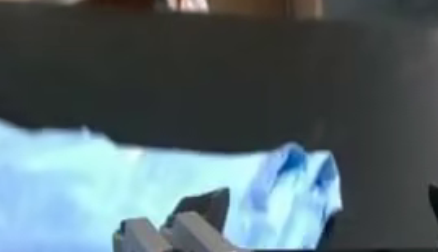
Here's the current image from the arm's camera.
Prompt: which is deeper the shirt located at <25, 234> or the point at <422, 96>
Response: point at <422, 96>

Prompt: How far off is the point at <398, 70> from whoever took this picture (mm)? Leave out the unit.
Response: 470

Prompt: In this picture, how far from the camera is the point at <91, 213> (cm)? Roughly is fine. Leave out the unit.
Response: 32

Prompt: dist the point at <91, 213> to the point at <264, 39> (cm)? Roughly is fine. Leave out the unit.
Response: 31

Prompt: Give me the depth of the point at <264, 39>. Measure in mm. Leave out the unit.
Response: 569

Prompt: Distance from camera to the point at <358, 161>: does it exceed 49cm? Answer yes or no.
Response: no

